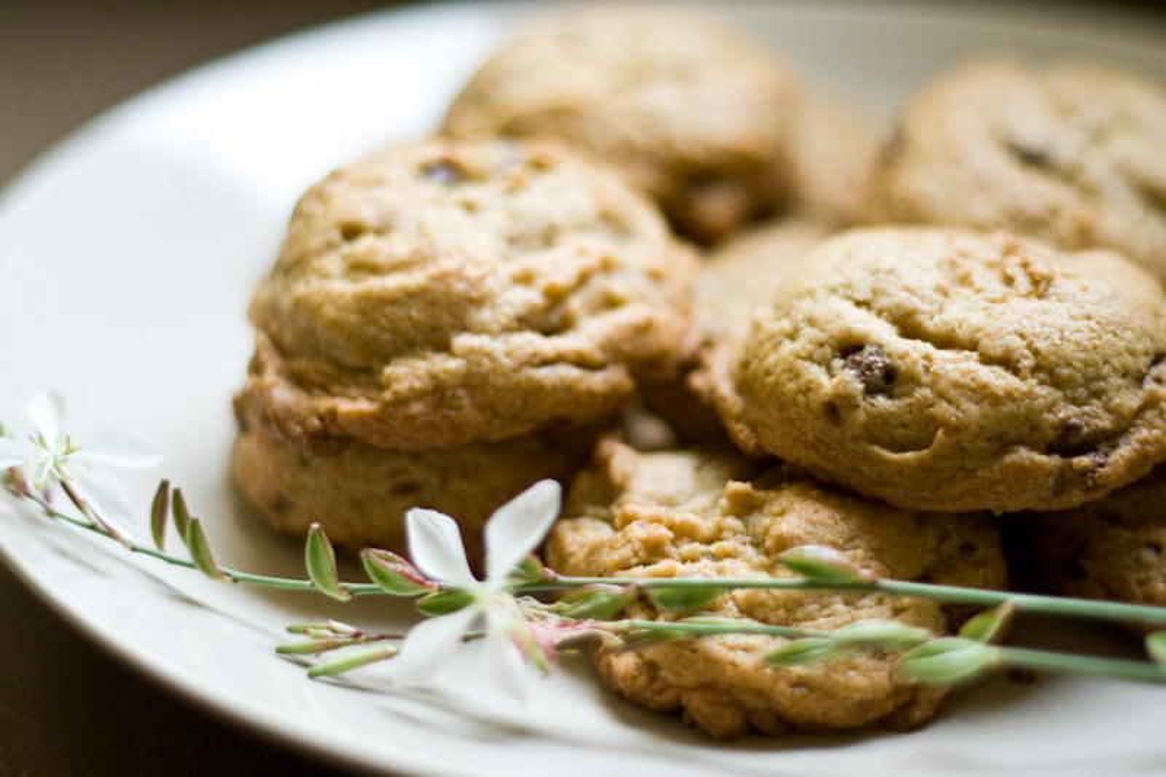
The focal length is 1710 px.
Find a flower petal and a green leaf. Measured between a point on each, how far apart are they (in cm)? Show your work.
Flower petal: pixel (519, 526), depth ≈ 22.7 cm
Green leaf: pixel (824, 564), depth ≈ 21.6 cm
Offset across the image ≈ 3.9 cm
Depth offset = 22.7 − 21.6 = 1.1 cm
Total distance = √(offset across the image² + depth offset²) = √(3.9² + 1.1²) = 4.1 cm
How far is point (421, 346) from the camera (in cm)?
25.8
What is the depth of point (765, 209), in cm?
34.3
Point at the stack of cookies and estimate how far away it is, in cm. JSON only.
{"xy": [449, 336], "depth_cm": 25.7}
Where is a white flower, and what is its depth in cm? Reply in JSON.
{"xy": [487, 594], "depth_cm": 22.3}
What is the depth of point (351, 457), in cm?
26.6
